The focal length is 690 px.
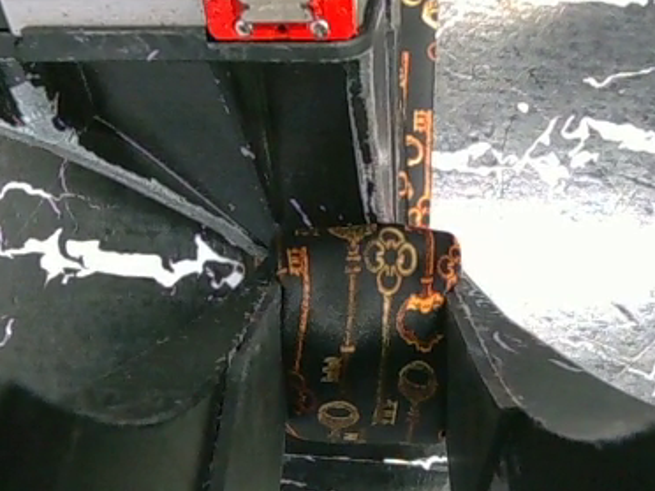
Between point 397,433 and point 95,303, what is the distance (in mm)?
85

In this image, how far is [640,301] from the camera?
0.564 ft

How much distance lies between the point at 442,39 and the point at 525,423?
0.425 feet

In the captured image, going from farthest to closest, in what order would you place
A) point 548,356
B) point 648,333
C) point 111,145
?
point 648,333
point 111,145
point 548,356

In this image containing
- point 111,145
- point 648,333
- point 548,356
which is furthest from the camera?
point 648,333

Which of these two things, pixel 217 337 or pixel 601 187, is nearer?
pixel 217 337

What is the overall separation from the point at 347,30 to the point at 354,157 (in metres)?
0.035

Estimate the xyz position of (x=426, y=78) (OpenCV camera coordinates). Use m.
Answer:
(0.025, -0.043, 0.172)

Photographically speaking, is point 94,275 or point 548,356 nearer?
point 548,356

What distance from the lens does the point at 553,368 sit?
8.8cm

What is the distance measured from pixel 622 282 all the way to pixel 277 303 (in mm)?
99

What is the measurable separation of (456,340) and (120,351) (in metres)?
0.094

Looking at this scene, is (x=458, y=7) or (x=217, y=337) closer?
(x=217, y=337)

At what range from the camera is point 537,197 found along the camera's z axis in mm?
174

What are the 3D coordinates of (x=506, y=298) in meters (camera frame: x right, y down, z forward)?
(0.045, 0.013, 0.173)

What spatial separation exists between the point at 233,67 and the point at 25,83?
3.8 cm

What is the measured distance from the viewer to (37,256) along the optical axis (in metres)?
0.177

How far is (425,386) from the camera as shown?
0.129m

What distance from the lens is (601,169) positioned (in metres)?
0.174

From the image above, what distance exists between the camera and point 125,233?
0.176 meters

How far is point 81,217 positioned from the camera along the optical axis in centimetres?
17.7

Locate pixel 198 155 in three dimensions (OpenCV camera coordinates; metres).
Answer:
(-0.024, -0.017, 0.129)

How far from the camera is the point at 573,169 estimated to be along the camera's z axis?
174 mm
